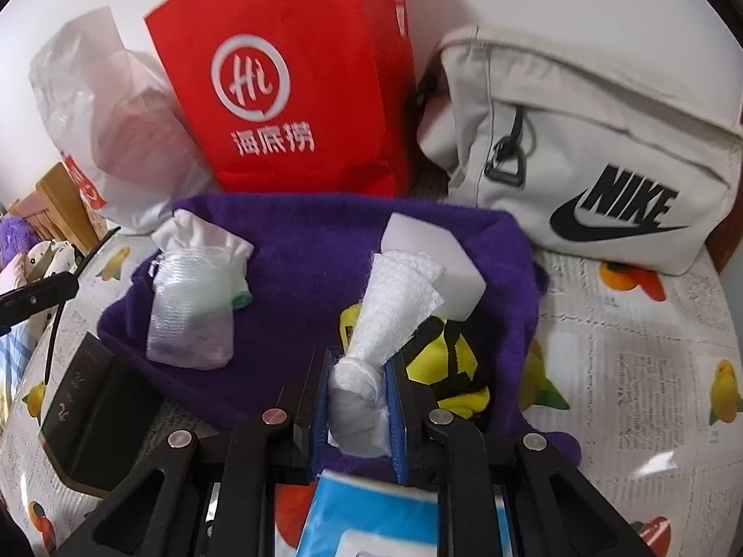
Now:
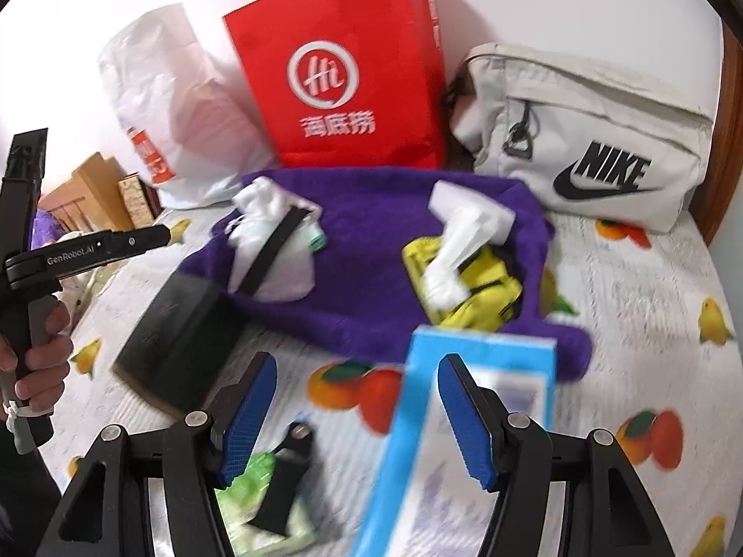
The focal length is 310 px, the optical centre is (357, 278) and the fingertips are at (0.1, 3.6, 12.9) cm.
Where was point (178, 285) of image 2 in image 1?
[86, 354]
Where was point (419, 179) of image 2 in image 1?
[372, 210]
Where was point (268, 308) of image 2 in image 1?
[180, 382]
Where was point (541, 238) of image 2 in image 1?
[527, 308]
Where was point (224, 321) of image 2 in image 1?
[141, 392]
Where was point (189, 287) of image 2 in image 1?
[94, 358]
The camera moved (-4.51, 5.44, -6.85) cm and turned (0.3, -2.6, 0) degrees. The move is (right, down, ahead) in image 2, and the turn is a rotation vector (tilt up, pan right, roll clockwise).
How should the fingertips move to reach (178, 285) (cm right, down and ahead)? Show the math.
Match in image 1: (86, 354)
Lens distortion: too large to triangulate
Depth by eye ≈ 25.1 cm
Right of the camera ≈ -16.4 cm
Down from the camera ≈ 0.7 cm
Offset = (right, down, depth) - fingertips = (-16.4, 0.7, 25.1) - (0.1, 3.6, 12.9) = (-16.5, -2.9, 12.2) cm
Between the fingers? no
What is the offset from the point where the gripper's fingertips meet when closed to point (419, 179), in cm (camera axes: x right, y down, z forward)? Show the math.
Match in image 1: (372, 210)
Lens distortion: too large to triangulate
Depth by eye ≈ 33.5 cm
Right of the camera ≈ 7.0 cm
Down from the camera ≈ -11.2 cm
Offset = (right, down, depth) - fingertips = (7.0, -11.2, 33.5) - (0.1, 3.6, 12.9) = (6.9, -14.8, 20.6) cm
Between the fingers? no
